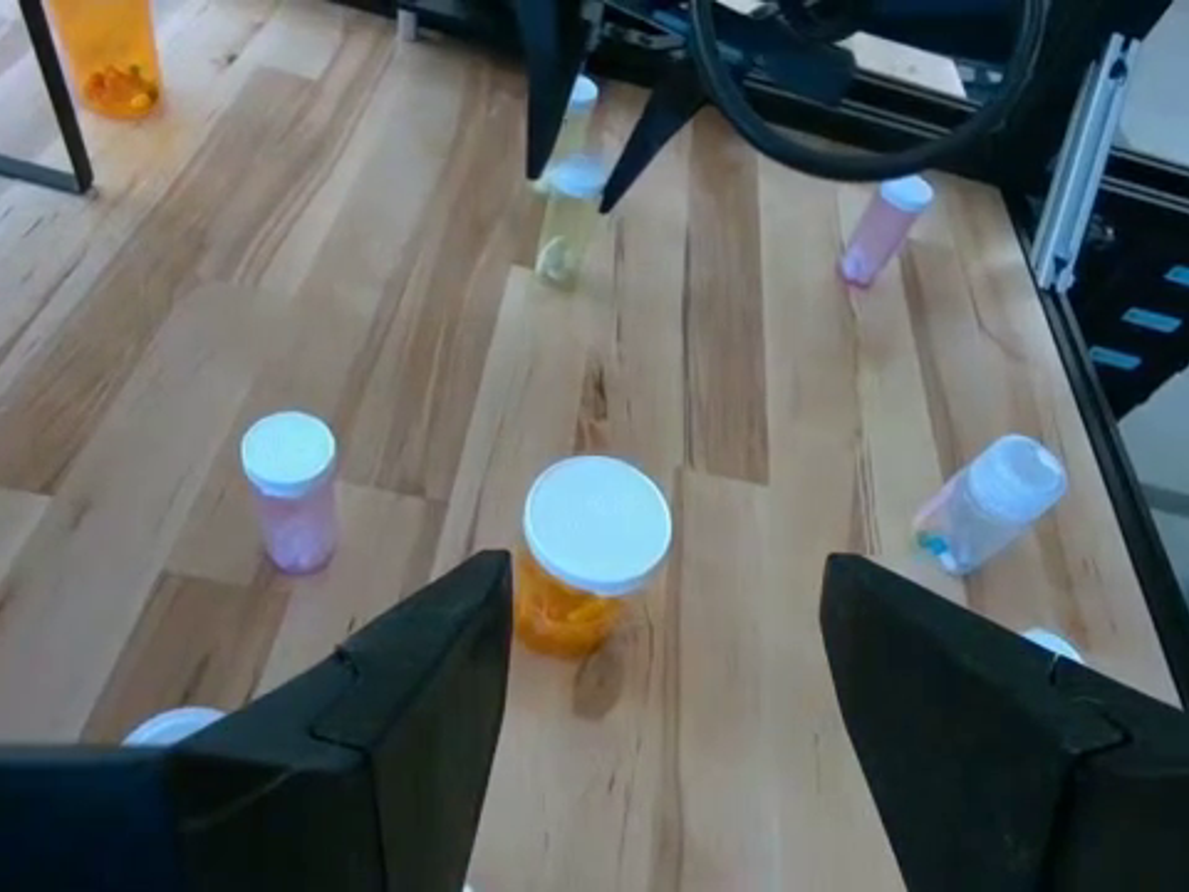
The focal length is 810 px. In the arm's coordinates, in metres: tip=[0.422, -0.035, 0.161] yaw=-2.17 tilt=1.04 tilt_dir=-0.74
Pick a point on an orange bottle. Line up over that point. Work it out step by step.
Orange bottle: pixel (593, 551)
Going straight down, the gripper lands at: (517, 868)
Gap right in the picture ~ 0.008 m
Gap up in the picture ~ 0.072 m
Picture right, in the arm's axes = (cos(yaw), sin(yaw)) = (cos(-2.17), sin(-2.17)) = (-0.564, -0.826)
Picture up, in the arm's axes = (-sin(yaw), cos(yaw)) = (0.826, -0.564)
Move = gap right * picture right + gap up * picture up = 0.008 * (-0.564, -0.826) + 0.072 * (0.826, -0.564) = (0.055, -0.047) m
Target = tip + move = (0.422, -0.035) + (0.055, -0.047) = (0.477, -0.082) m
Distance to move = sqrt(0.055**2 + (-0.047)**2) = 0.072 m
Already lined up (within 0.02 m)? 0.072 >= 0.02, so no
